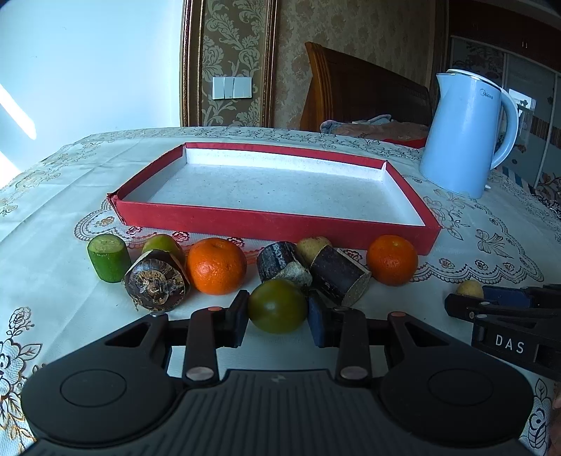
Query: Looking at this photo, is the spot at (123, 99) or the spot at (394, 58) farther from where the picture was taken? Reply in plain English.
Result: The spot at (394, 58) lies farther out.
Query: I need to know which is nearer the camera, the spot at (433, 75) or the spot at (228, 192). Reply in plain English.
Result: The spot at (228, 192) is closest.
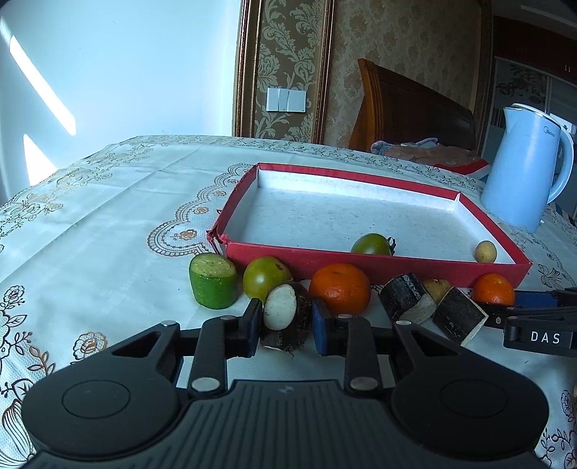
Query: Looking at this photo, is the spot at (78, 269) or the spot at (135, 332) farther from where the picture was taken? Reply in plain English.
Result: The spot at (78, 269) lies farther out.
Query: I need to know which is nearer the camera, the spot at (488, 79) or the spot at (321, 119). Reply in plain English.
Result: The spot at (321, 119) is closest.
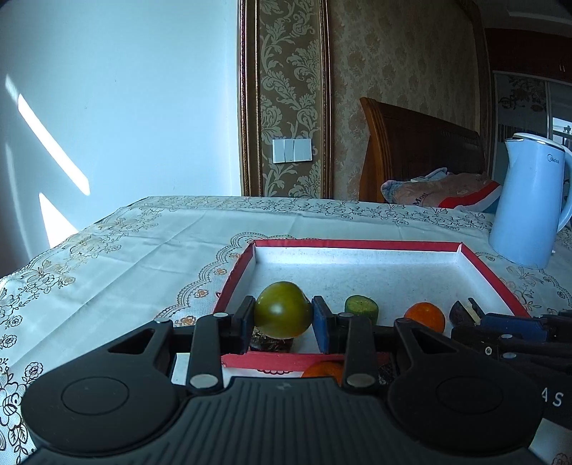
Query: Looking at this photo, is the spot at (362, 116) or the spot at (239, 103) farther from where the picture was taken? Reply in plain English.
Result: The spot at (362, 116) lies farther out.
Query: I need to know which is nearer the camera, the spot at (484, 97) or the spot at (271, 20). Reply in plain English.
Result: The spot at (271, 20) is closest.
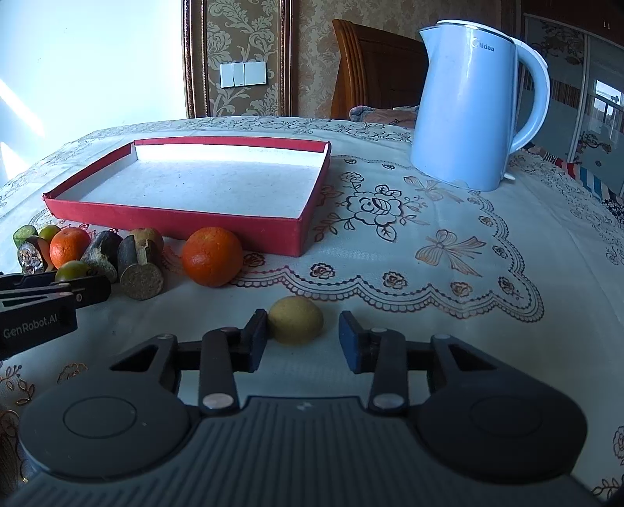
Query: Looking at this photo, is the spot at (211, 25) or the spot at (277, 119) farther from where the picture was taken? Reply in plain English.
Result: The spot at (211, 25) lies farther out.
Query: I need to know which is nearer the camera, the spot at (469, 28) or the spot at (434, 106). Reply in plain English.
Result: The spot at (469, 28) is closest.
